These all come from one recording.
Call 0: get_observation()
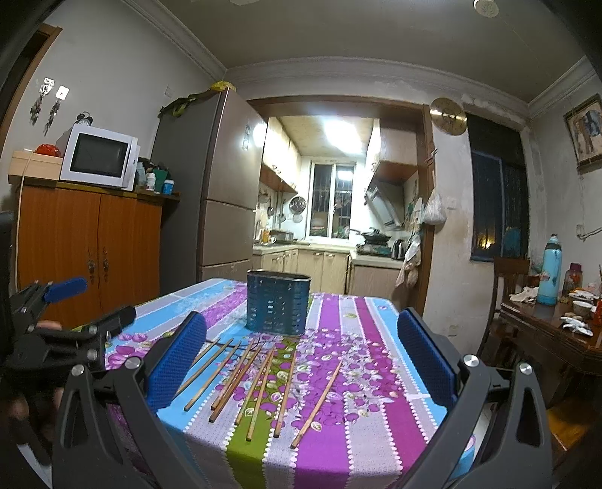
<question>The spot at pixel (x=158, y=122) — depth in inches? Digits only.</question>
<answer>48.7</answer>
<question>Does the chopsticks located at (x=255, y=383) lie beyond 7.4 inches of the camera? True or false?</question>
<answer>true</answer>
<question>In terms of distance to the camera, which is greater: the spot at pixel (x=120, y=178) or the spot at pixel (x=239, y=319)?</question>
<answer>spot at pixel (x=120, y=178)</answer>
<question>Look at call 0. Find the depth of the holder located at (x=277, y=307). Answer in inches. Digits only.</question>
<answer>20.1</answer>
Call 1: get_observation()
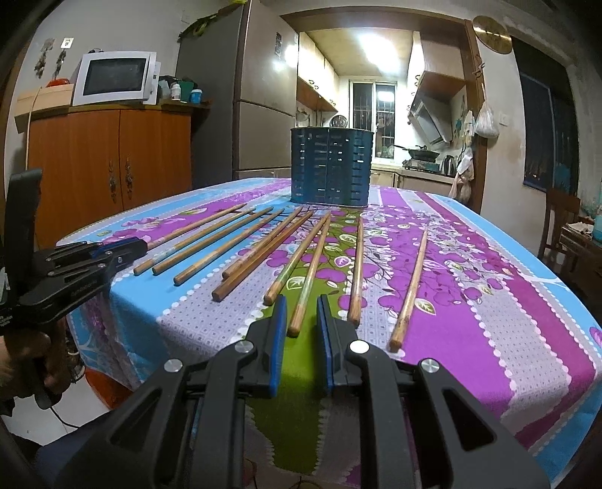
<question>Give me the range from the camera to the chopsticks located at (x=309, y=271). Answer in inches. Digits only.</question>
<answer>7.0</answer>
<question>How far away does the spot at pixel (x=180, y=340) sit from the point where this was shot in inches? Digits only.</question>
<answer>4.2</answer>
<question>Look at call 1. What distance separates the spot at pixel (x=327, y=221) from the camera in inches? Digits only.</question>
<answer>11.8</answer>
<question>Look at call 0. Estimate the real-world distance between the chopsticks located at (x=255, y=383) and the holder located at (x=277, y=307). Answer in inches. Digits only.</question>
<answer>8.4</answer>
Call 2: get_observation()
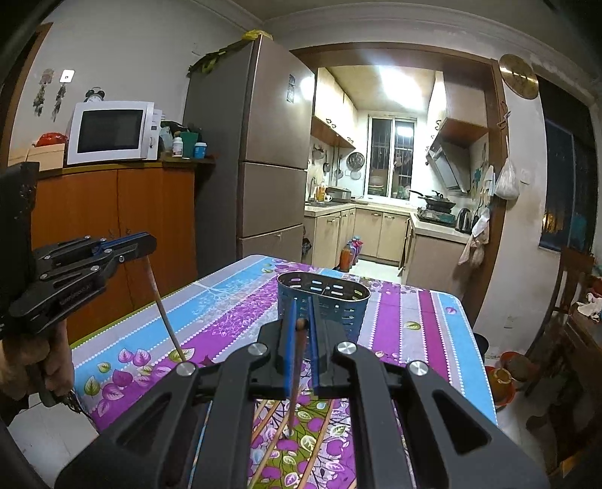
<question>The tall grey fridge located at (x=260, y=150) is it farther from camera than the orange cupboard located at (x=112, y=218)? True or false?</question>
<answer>true</answer>
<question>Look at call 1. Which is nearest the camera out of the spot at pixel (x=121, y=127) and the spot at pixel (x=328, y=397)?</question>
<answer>spot at pixel (x=328, y=397)</answer>
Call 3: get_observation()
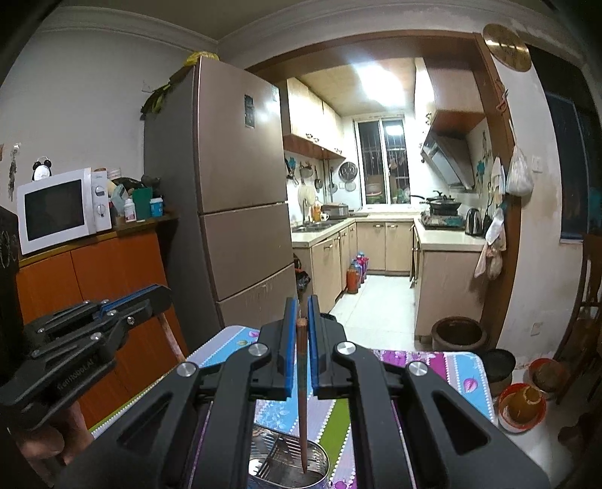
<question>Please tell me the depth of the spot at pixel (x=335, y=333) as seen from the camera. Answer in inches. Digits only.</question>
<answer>3.5</answer>
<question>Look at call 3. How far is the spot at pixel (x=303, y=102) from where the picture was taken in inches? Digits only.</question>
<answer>76.0</answer>
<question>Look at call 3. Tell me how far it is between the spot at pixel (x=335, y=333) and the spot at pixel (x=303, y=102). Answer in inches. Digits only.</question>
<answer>92.6</answer>
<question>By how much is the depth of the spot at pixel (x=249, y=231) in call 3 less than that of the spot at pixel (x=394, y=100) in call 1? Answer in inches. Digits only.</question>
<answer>75.5</answer>
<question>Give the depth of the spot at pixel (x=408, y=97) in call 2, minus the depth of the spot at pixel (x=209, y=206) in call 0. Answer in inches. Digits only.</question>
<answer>45.6</answer>
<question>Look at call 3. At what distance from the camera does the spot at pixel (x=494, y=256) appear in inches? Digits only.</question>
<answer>37.8</answer>
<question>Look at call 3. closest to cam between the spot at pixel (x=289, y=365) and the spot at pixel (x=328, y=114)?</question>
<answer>spot at pixel (x=289, y=365)</answer>
